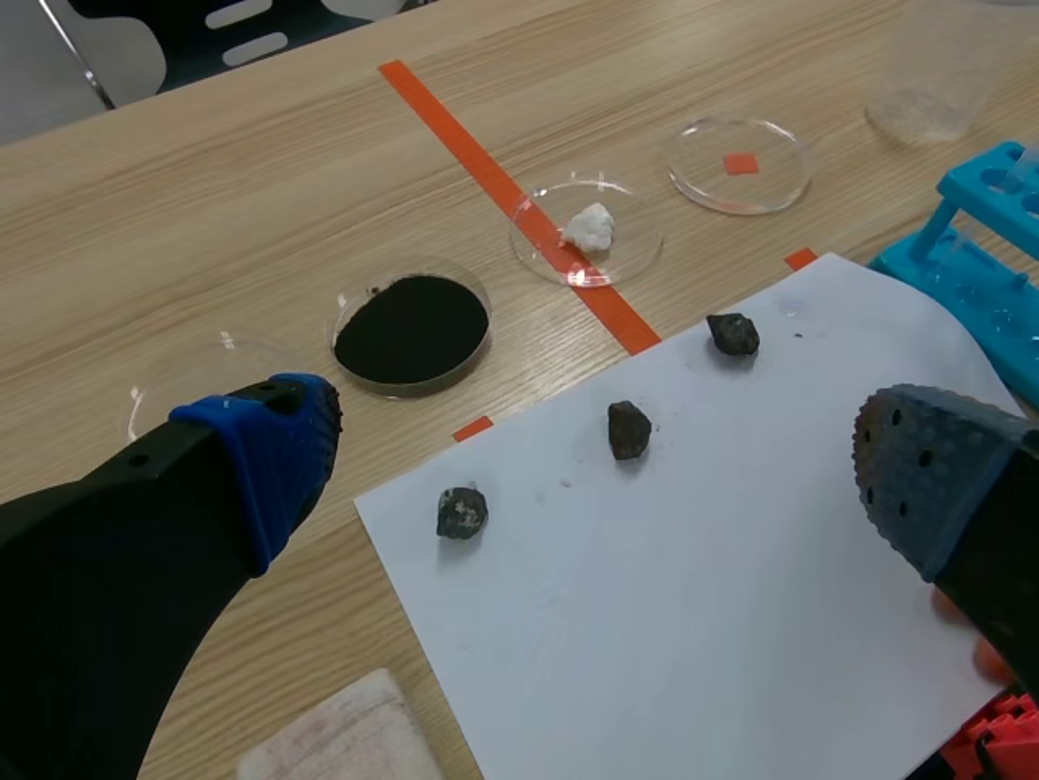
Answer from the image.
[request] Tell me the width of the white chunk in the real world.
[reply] It's about 2.5 cm across.
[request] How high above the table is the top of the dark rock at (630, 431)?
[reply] It reaches 1.8 cm.
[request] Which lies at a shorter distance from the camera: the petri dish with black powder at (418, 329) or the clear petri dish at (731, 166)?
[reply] The petri dish with black powder is in front.
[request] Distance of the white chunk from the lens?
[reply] I'd estimate 36.7 cm.
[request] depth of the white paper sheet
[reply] Approximately 27.5 cm.
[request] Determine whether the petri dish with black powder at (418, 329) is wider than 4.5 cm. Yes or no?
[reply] Yes
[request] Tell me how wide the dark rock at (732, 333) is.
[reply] That'd be about 2.5 cm.
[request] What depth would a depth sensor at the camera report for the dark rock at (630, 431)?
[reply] Depth: 29.4 cm.
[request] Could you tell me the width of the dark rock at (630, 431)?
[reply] I'd estimate 2.1 cm.
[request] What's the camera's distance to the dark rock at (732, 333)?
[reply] That's 32.2 cm.
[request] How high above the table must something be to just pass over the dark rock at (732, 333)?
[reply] It reaches 1.8 cm.
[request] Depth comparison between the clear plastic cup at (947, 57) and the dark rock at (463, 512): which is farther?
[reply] The clear plastic cup, it's more distant.
